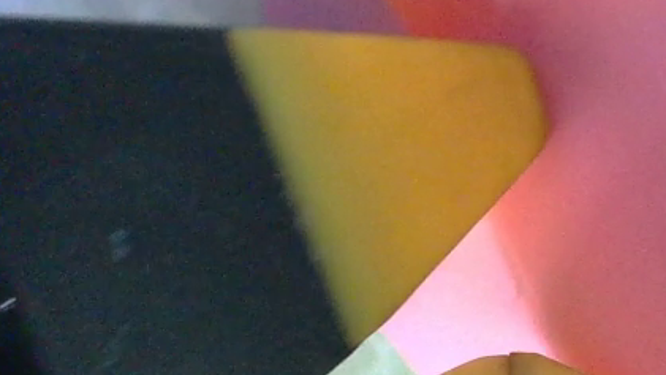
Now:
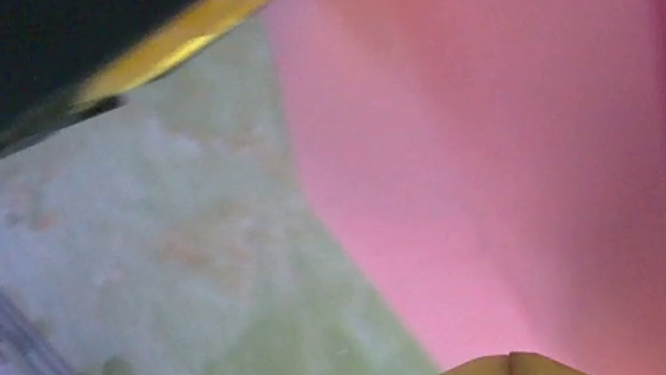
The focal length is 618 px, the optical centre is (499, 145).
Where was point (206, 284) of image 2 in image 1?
hidden
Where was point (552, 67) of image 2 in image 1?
[628, 140]
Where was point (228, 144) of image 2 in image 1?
hidden
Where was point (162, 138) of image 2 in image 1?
hidden
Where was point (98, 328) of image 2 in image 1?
hidden
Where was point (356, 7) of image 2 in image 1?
hidden
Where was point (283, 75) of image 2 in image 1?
hidden
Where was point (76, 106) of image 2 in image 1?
moved
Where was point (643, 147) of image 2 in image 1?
out of view
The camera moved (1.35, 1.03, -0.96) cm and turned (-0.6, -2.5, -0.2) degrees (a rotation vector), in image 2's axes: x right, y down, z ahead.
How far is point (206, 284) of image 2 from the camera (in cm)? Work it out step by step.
In image 1: hidden, so can't triangulate
Depth by eye: about 20.7 cm
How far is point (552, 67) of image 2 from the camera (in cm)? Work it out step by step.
In image 1: (628, 140)
Lens distortion: small
Without the rotation = (628, 140) rotated by (0.6, 2.5, 0.2) degrees = (656, 134)
Parallax in x = 656 - 552 = 104 px
Pixels from centre = 656 - 499 = 157 px
Depth = (focal length * move right - pixels from centre * move ahead) / parallax = (618 * 1.35 - 157 * (-0.96)) / 104 = (834.3 - (-150.72)) / 104 = 985.02 / 104 = 9.5 cm
